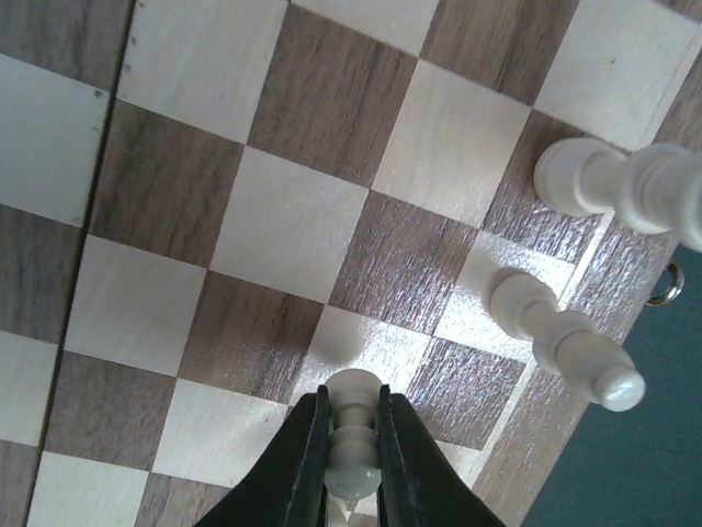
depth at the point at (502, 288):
11.2 cm
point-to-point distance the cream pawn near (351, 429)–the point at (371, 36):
8.2 cm
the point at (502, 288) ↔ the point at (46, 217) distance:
11.0 cm
